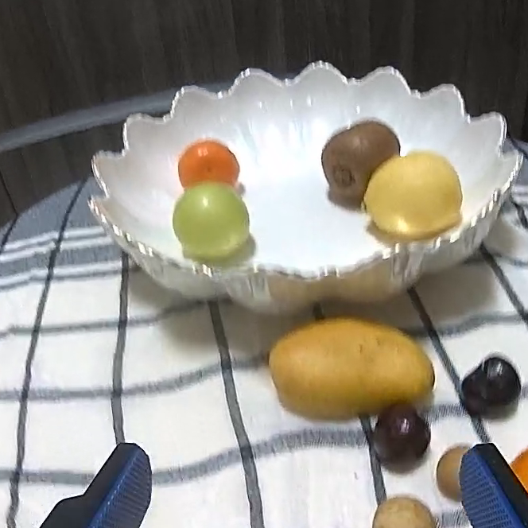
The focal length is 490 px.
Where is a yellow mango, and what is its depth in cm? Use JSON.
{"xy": [331, 367], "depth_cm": 21.5}
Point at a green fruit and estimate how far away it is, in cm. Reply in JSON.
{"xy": [211, 216], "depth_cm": 28.3}
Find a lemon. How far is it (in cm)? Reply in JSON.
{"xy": [414, 191], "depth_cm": 28.3}
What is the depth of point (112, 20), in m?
0.62
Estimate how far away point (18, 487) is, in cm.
20.6
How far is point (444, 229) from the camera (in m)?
0.30
